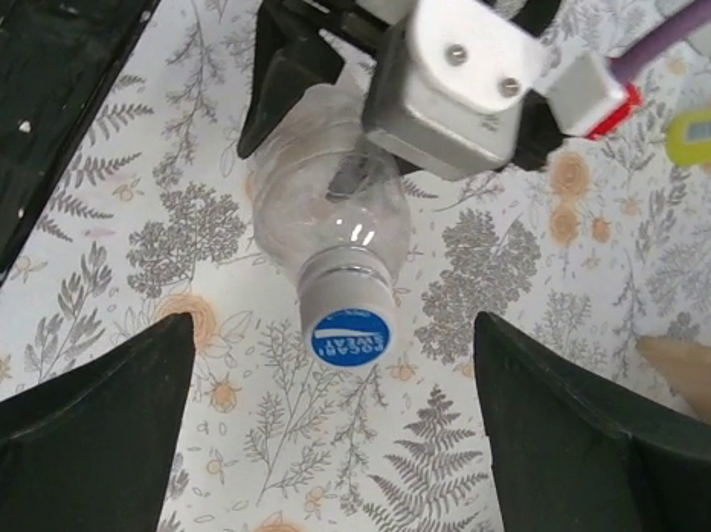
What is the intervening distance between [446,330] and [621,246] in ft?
0.60

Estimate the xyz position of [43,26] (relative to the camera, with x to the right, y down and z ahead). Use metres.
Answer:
(-0.190, -0.146, 0.352)

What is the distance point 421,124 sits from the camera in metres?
0.17

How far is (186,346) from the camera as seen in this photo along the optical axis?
0.14 m

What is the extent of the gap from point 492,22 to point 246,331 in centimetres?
28.2

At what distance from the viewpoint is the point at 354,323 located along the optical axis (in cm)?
17.9

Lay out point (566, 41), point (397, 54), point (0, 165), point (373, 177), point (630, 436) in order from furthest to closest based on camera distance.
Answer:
point (566, 41) → point (0, 165) → point (373, 177) → point (397, 54) → point (630, 436)

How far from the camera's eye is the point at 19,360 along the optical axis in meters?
0.35

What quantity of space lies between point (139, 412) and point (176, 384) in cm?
2.5

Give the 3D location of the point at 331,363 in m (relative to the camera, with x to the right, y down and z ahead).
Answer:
(-0.007, 0.030, 0.188)

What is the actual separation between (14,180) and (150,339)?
11.45 inches

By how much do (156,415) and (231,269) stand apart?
0.929ft

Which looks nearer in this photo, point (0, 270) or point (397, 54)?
point (397, 54)

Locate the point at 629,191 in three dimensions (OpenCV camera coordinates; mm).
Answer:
(236, -65, 520)

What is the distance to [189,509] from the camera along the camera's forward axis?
15.51 inches

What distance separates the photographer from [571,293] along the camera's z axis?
0.50m

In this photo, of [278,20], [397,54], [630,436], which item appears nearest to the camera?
[630,436]

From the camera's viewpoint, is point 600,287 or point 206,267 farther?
point 600,287

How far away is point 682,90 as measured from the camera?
1.767 feet

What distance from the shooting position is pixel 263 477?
0.41m

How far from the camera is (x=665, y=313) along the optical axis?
0.54 m

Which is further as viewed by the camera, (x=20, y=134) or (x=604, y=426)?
(x=20, y=134)

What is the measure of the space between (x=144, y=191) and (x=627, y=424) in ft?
1.14
